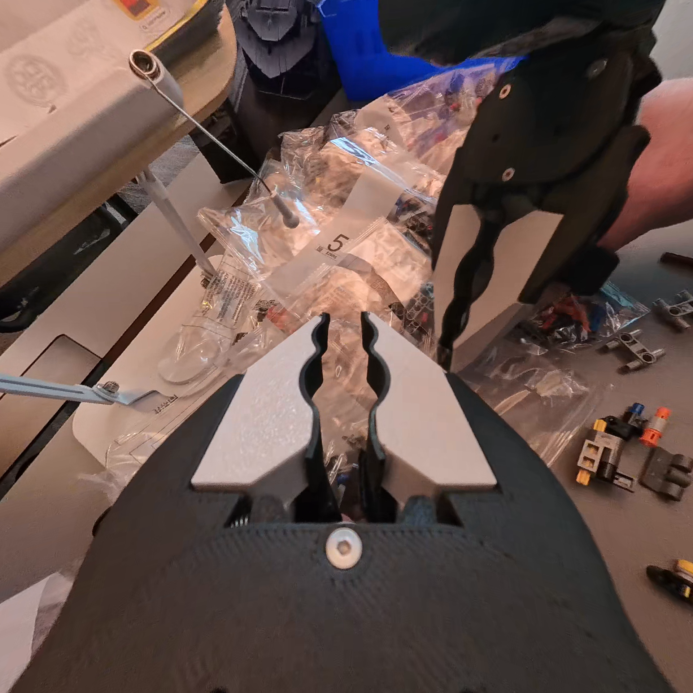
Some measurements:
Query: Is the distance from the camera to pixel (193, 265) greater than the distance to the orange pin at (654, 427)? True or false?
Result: True.
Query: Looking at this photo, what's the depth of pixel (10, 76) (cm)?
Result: Roughly 11.5 centimeters.
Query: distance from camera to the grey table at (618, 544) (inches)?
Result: Roughly 5.9 inches.
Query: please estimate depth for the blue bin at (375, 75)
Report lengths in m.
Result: Roughly 0.388 meters.
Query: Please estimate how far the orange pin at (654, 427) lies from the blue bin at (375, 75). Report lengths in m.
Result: Roughly 0.484 meters.
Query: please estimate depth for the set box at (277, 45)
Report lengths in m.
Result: Roughly 0.349 meters.
